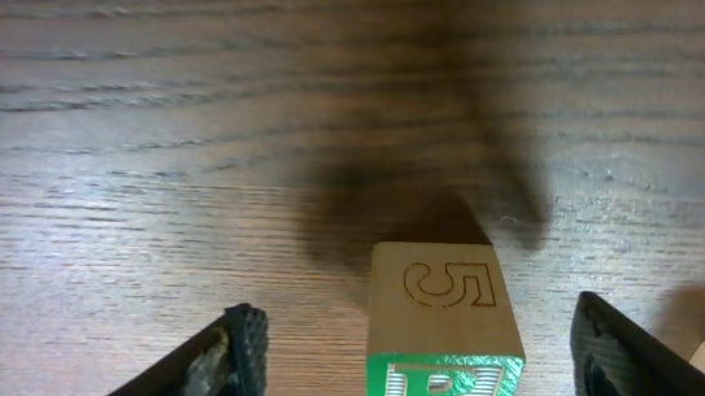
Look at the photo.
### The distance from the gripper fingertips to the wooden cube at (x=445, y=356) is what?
Around 0.8 in

